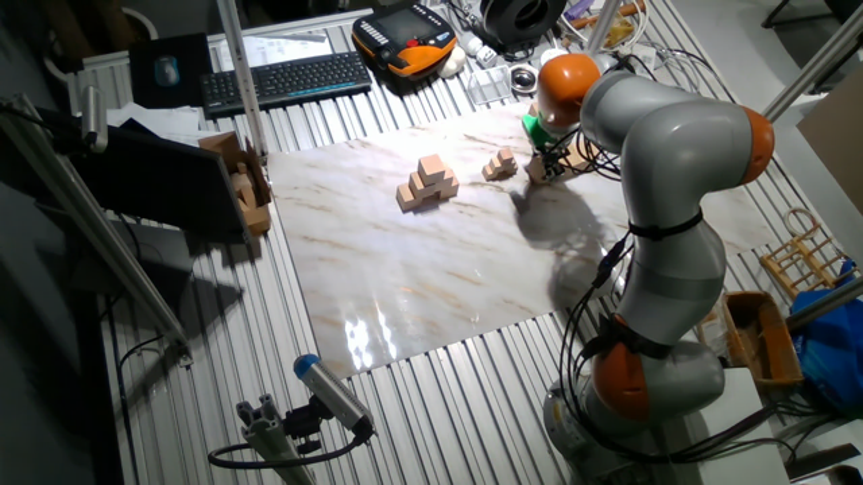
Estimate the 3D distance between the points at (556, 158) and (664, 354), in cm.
63.2
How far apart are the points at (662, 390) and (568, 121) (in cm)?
55.7
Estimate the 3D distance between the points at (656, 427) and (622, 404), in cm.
7.2
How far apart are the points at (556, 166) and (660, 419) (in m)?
0.680
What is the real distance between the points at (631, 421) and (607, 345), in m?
0.126
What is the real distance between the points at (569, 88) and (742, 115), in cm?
37.0
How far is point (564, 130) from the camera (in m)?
1.283
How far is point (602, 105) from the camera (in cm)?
101.4
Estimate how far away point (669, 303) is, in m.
0.914
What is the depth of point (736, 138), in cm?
82.5
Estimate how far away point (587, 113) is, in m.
1.063
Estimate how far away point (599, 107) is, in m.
1.019
